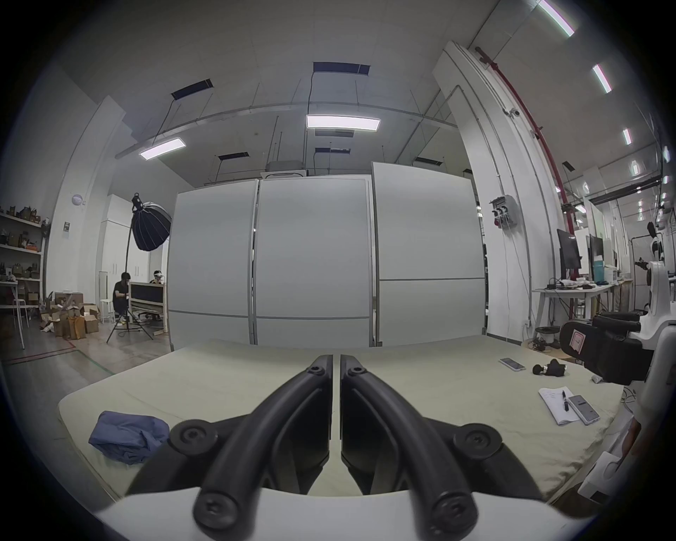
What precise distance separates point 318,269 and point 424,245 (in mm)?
956

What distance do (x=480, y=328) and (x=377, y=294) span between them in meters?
1.21

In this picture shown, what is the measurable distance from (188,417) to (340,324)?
4.286ft

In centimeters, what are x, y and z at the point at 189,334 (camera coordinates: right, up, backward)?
(-140.2, -59.1, -148.8)

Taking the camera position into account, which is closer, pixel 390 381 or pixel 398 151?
pixel 390 381

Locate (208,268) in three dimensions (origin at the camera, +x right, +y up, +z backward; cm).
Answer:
(-115.3, 2.5, -154.6)

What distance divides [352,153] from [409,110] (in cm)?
279.4

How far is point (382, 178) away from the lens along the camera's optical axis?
5.577 ft

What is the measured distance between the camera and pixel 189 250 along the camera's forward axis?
60.79 inches

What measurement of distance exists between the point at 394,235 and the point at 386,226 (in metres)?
0.10

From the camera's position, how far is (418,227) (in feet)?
5.54

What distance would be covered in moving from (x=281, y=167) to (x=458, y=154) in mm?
6209

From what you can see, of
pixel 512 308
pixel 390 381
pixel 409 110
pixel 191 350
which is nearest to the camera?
pixel 390 381

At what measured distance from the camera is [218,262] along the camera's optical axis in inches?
61.27

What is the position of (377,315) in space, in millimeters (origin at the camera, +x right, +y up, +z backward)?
(326, -363, -1607)

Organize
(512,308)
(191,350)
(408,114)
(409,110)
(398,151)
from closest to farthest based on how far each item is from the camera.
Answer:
(191,350)
(512,308)
(408,114)
(409,110)
(398,151)

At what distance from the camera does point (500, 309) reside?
6.757 feet

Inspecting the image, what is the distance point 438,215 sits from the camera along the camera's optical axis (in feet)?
5.63

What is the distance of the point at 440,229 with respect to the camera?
5.596 ft

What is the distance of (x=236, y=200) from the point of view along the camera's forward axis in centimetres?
160.3

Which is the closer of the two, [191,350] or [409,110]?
[191,350]

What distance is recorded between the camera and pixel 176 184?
20.436 ft
